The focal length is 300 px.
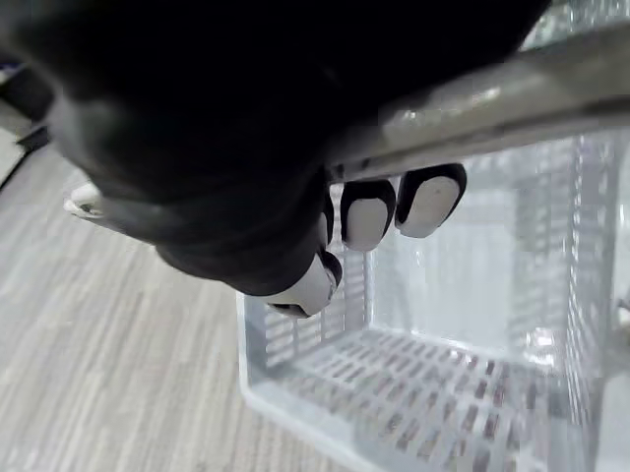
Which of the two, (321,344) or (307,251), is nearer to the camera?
(307,251)

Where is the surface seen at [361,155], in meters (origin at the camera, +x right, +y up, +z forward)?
(0.012, 0.020, 0.066)

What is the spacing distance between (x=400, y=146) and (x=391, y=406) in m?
0.229

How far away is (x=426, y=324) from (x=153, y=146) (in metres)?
0.349

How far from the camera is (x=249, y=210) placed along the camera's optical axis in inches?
2.38

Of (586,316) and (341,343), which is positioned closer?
(586,316)

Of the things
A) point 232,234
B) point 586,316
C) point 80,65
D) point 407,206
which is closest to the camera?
point 80,65

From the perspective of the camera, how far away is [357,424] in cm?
21.4

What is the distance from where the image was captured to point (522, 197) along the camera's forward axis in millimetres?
276

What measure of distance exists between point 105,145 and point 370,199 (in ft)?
0.233

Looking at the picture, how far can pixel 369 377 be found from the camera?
272 mm

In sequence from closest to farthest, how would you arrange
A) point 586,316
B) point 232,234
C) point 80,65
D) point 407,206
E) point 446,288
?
1. point 80,65
2. point 232,234
3. point 407,206
4. point 586,316
5. point 446,288

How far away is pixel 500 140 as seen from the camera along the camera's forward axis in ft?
0.173

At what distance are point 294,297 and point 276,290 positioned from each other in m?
0.012

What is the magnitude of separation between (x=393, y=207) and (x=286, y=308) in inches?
1.98

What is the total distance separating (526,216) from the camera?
27.6 cm

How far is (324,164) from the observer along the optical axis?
0.228 ft

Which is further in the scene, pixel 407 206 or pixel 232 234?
pixel 407 206

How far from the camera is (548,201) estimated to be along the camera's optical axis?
0.263 m

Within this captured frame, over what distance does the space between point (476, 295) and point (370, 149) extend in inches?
11.78

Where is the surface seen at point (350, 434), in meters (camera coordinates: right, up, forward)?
(0.030, -0.129, 0.205)

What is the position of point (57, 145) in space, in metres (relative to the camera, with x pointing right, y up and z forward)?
(-0.044, 0.018, 0.052)

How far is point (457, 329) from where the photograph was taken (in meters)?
0.320
